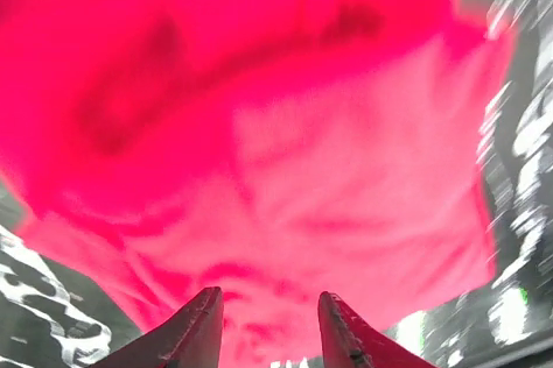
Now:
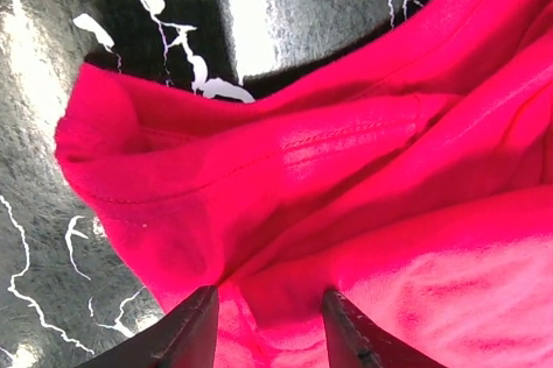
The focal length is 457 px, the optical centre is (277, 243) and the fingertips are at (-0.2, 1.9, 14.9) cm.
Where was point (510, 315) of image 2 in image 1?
[346, 191]
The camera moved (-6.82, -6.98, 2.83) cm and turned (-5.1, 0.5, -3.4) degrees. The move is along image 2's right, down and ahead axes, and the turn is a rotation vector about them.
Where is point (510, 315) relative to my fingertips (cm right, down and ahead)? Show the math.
Match in image 1: (346, 191)
Lens distortion: small
With the camera's turn undone = (346, 191) rotated by (5.1, -0.5, 3.4) degrees = (347, 154)
Disparity in x = 347 - 510 = -163 px
Pixels from centre = 347 - 277 = 70 px
Depth = (focal length * move right - pixels from centre * move ahead) / disparity = (457 * (-6.82) - 70 * 2.83) / (-163) = (-3116.74 - 198.1) / (-163) = -3314.84 / (-163) = 20.3 cm
Right of the camera = (x - centre x) * depth / focal length = (510 - 277) * 20.3 / 457 = 10.3 cm
Down from the camera = (y - centre y) * depth / focal length = (315 - 243) * 20.3 / 457 = 3.2 cm
From the fingertips = (right, down, depth) - fingertips = (10.3, 3.2, 20.3) - (-0.2, 1.9, 14.9) = (10.5, 1.3, 5.4) cm
Between the fingers? no
